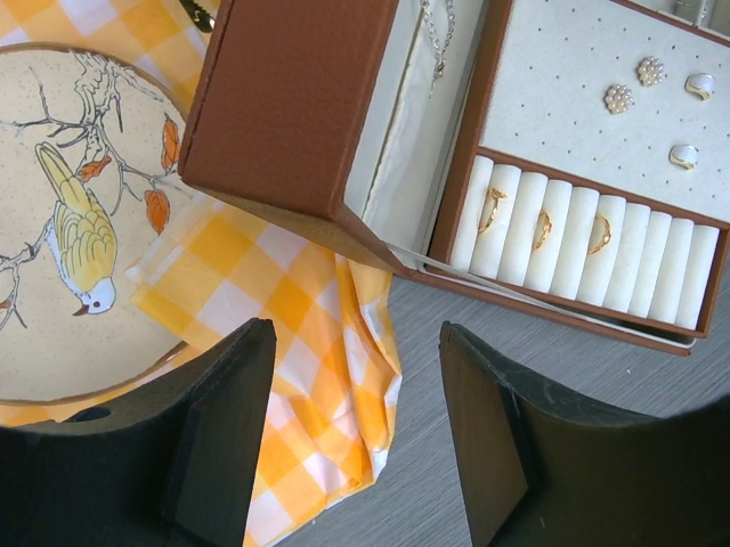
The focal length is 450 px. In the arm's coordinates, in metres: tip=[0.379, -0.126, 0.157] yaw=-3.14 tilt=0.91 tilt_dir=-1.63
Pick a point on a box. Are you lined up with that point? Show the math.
Box: at (321, 131)
Going straight down, the gripper lands at: (342, 313)
Gap right in the picture: about -0.012 m
Gap up in the picture: about 0.037 m
Picture right, in the arm's axes = (cos(yaw), sin(yaw)) = (cos(-3.14), sin(-3.14)) = (-1.000, -0.002)
Picture up, in the arm's axes = (-sin(yaw), cos(yaw)) = (0.002, -1.000)
Move = gap right * picture right + gap up * picture up = -0.012 * (-1.000, -0.002) + 0.037 * (0.002, -1.000) = (0.012, -0.037) m
New position = tip + move = (0.379, -0.126) + (0.012, -0.037) = (0.391, -0.163) m
Distance to move = sqrt(0.012^2 + (-0.037)^2) = 0.039 m
Lined up (within 0.02 m)? 0.039 >= 0.02, so no
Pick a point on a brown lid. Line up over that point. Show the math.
Brown lid: at (282, 97)
Going straight down, the gripper lands at: (342, 313)
Gap right in the picture: about -0.018 m
Gap up in the picture: about 0.043 m
Picture right, in the arm's axes = (cos(yaw), sin(yaw)) = (cos(-3.14), sin(-3.14)) = (-1.000, -0.002)
Picture up, in the arm's axes = (-sin(yaw), cos(yaw)) = (0.002, -1.000)
Move = gap right * picture right + gap up * picture up = -0.018 * (-1.000, -0.002) + 0.043 * (0.002, -1.000) = (0.018, -0.043) m
New position = tip + move = (0.379, -0.126) + (0.018, -0.043) = (0.397, -0.169) m
Distance to move = sqrt(0.018^2 + (-0.043)^2) = 0.047 m
Lined up already (within 0.02 m)? 0.047 >= 0.02, so no
